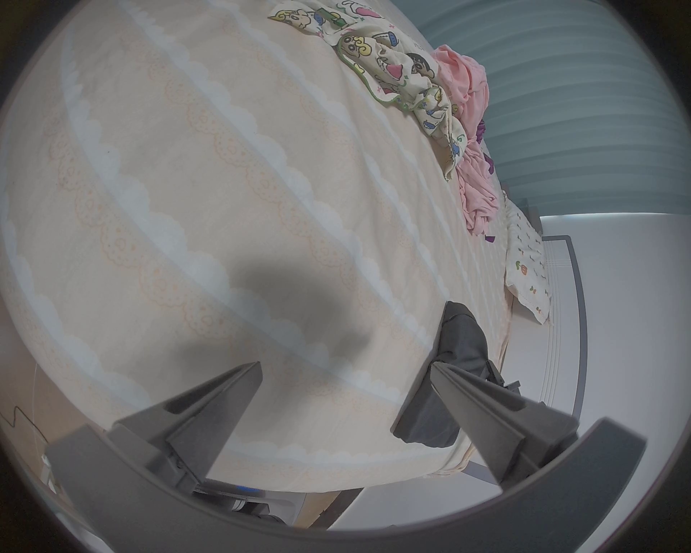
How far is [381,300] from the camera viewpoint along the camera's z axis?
16.4 centimetres

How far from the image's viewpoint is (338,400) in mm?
131

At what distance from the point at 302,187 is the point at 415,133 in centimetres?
21.7

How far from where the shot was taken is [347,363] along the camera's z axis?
0.138m

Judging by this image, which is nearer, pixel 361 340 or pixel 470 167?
pixel 361 340

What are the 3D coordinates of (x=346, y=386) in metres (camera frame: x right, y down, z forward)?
(0.001, 0.088, 0.137)

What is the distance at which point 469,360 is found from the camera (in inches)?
8.84

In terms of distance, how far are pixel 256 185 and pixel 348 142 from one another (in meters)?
0.091

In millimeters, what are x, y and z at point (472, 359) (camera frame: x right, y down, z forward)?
(190, 124, 231)

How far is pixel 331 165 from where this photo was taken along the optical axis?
12.8 cm

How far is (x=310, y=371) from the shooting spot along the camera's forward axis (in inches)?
4.61

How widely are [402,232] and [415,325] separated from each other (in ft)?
0.341

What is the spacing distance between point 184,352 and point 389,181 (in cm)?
20.6

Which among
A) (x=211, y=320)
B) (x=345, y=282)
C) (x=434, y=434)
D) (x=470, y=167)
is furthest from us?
(x=470, y=167)

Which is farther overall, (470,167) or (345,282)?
(470,167)

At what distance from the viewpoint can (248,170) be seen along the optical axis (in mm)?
93

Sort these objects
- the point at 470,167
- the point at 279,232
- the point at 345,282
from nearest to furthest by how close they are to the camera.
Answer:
the point at 279,232 → the point at 345,282 → the point at 470,167

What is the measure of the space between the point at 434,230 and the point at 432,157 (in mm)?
122

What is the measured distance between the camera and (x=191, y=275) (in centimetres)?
7.6

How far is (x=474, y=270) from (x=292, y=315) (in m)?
0.401

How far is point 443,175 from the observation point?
26.1cm

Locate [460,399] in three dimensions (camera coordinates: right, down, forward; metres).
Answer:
(0.051, 0.054, 0.065)
